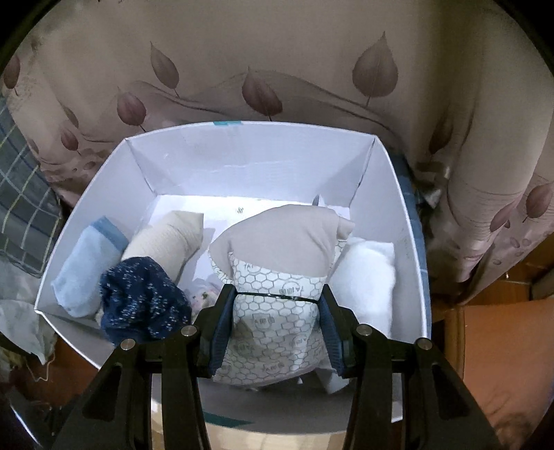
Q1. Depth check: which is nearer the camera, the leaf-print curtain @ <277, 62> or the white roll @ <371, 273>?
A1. white roll

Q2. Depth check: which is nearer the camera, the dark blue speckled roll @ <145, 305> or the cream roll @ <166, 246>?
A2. dark blue speckled roll

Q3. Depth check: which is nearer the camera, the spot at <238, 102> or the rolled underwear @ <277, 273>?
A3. rolled underwear @ <277, 273>

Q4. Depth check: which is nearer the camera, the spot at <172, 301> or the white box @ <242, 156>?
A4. spot at <172, 301>

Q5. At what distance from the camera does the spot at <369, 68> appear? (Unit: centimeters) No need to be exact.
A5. 16

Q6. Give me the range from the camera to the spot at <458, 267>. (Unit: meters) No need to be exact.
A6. 0.27

